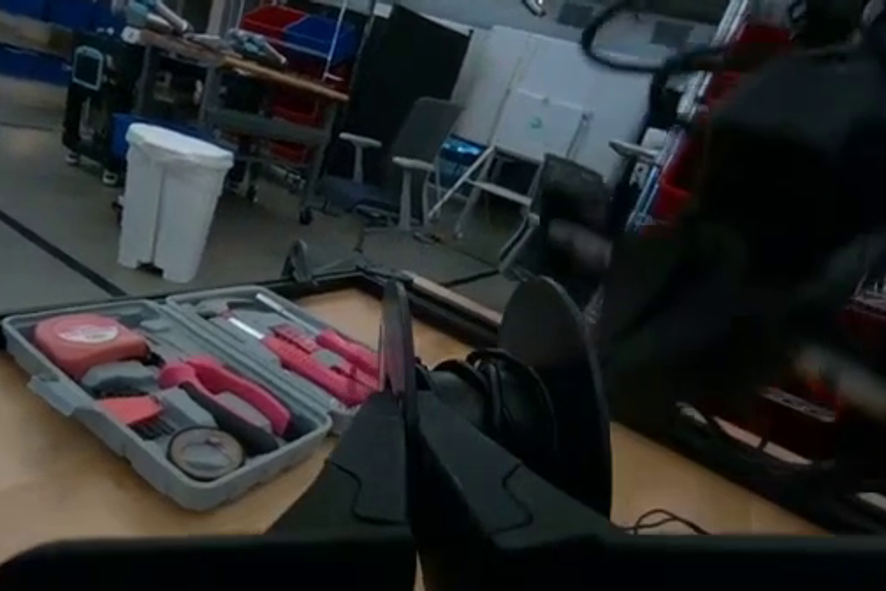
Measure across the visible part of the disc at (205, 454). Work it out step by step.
Actual size ≈ 4.1 cm
Edge pixels: (167, 454), (243, 454)
Size in pixels = 243 − 167 = 76 px
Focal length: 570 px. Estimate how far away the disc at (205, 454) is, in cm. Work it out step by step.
Depth = focal length × actual size / size in pixels = 570 × 4.1 / 76 = 30.8 cm
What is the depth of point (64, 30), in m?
4.516
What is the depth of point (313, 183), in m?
3.690
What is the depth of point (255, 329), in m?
0.484
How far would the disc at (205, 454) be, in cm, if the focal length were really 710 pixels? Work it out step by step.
Depth = focal length × actual size / size in pixels = 710 × 4.1 / 76 = 38.3 cm
